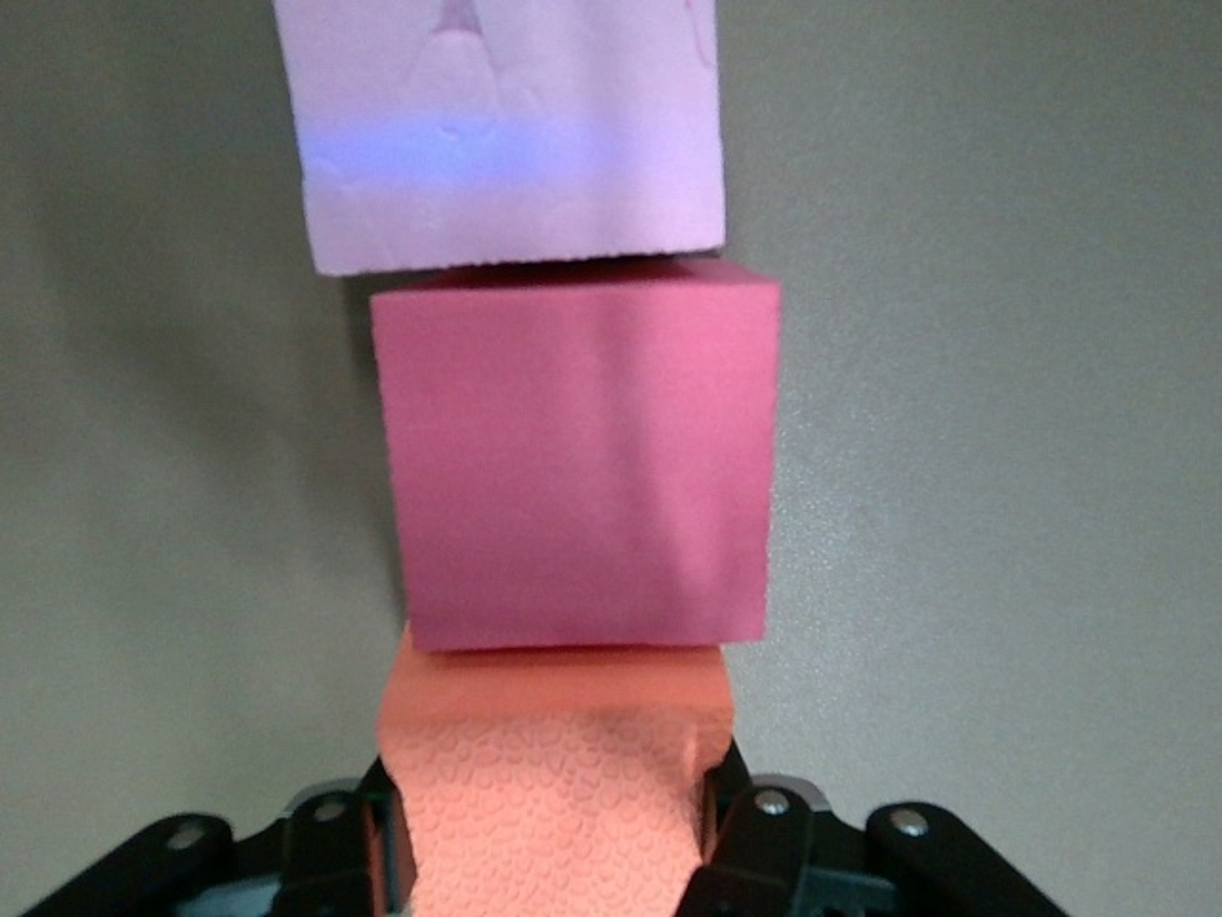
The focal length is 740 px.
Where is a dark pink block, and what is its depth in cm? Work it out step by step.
Pixel: (579, 409)
Endpoints: (391, 457), (772, 450)
Size in the image = √((772 - 391)² + (457 - 450)²) = 381 px
Real size ≈ 5.8 cm
Depth = focal length · real size / size in the image = 740 · 5.8 / 381 = 11.3 cm
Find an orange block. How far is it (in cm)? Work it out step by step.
Pixel: (548, 768)
Endpoints: (392, 775), (701, 787)
Size in the image = √((701 - 392)² + (787 - 775)²) = 309 px
Real size ≈ 5.1 cm
Depth = focal length · real size / size in the image = 740 · 5.1 / 309 = 12.2 cm
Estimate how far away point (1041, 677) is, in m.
0.19
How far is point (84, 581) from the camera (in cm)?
18.4
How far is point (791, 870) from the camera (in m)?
0.10
